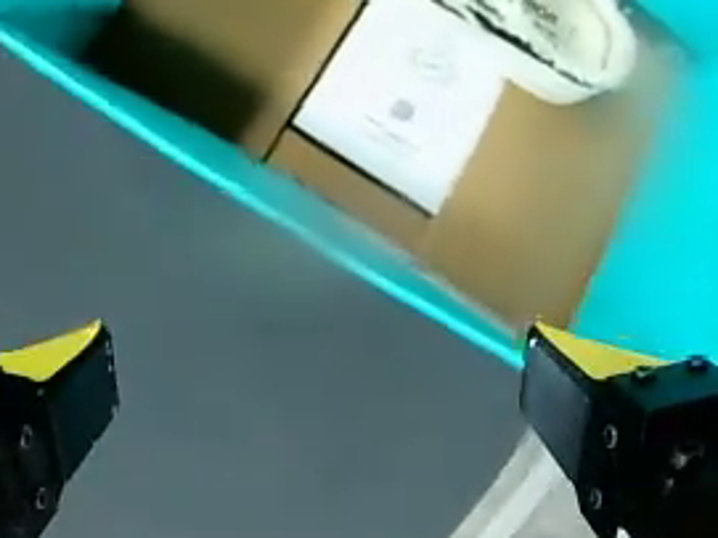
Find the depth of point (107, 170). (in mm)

334

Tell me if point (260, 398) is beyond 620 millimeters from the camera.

No

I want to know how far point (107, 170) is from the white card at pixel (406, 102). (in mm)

204

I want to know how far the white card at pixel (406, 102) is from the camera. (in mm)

359

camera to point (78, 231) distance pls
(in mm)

336

